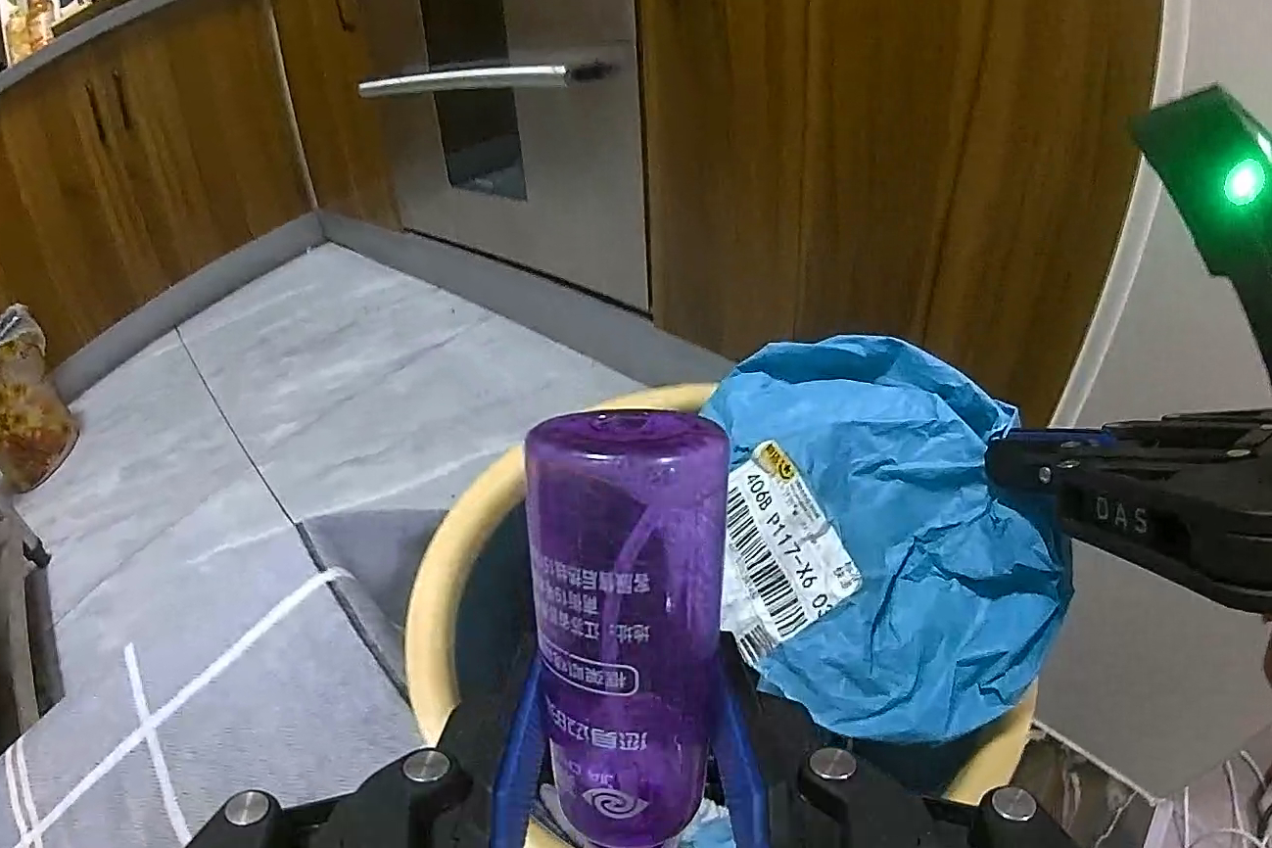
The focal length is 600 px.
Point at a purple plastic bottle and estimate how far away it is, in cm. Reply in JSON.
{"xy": [623, 610], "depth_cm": 9.1}
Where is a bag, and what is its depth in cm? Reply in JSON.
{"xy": [907, 571], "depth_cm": 19.6}
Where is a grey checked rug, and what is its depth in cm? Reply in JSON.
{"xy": [172, 806], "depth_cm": 19.4}
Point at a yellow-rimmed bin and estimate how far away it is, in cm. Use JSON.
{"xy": [437, 571], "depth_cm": 24.0}
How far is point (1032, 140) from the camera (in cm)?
27.7
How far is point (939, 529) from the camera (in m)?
0.198
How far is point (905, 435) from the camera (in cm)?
21.5
